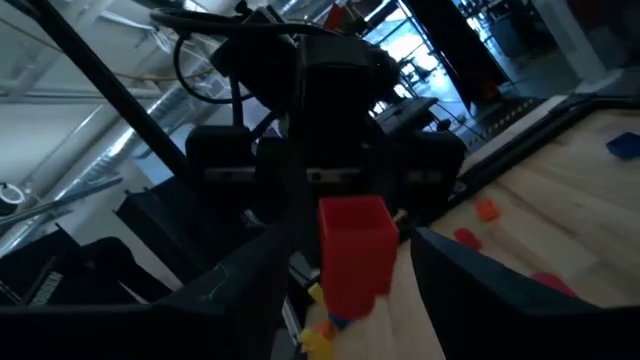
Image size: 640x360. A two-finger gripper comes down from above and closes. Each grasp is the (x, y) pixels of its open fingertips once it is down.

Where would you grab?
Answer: [[475, 221], [503, 205]]

